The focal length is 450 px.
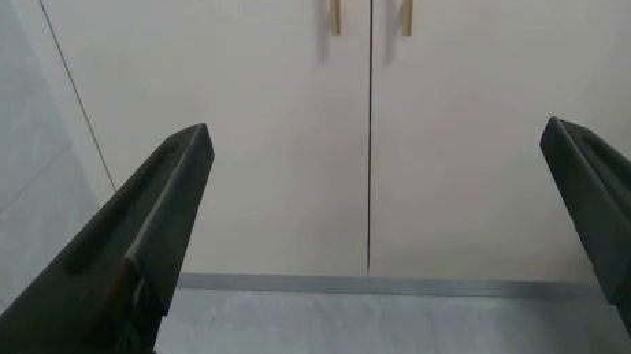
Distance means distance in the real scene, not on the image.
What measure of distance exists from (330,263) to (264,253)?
113mm

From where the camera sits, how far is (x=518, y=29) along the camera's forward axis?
1.642ft

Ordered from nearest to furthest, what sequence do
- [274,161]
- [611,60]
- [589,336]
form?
[611,60] < [274,161] < [589,336]

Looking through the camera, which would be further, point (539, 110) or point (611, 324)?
point (611, 324)

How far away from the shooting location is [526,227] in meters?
0.686

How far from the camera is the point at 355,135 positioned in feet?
2.016

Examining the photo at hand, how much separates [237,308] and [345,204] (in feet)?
1.090

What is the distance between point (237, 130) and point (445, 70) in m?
0.291

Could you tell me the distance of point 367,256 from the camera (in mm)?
759

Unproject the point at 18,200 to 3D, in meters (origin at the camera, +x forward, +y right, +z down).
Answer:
(0.580, -0.369, 0.028)

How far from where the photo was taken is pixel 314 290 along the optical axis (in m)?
0.874

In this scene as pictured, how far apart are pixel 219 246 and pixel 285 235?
0.116 m

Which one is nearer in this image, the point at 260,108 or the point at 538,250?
the point at 260,108

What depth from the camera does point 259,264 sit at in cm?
79.1

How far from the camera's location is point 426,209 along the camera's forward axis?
0.685 m

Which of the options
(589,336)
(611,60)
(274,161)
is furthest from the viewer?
(589,336)

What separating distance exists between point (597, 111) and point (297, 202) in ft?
1.442

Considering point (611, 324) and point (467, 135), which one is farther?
point (611, 324)

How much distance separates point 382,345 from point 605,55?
0.582 m

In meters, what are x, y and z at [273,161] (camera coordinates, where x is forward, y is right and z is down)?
(0.653, -0.060, -0.023)

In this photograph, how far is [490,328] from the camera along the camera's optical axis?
80.5cm

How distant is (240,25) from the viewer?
53.3cm

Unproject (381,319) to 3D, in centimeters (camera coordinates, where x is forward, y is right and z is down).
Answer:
(83.2, 12.3, 26.3)
